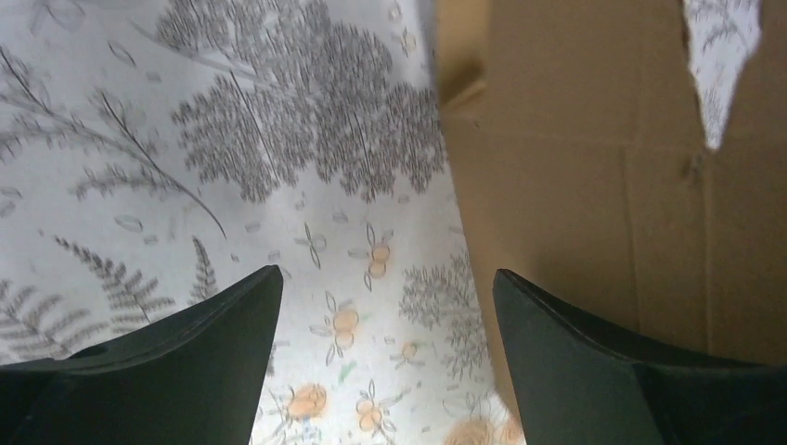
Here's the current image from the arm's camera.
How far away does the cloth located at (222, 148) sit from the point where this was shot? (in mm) 155
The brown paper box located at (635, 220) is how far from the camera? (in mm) 99
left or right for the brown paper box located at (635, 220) right
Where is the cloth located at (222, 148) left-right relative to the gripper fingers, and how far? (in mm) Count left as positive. 66
